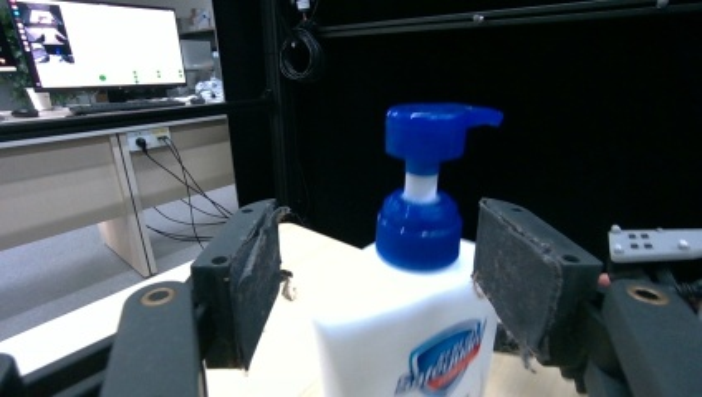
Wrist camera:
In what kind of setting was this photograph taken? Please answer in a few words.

An indoor office or laboratory

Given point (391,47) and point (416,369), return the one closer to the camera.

point (416,369)

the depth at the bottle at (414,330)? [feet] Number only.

0.5

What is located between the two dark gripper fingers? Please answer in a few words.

A white pump bottle

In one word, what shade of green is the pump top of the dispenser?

Blue

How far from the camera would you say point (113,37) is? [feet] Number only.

5.2

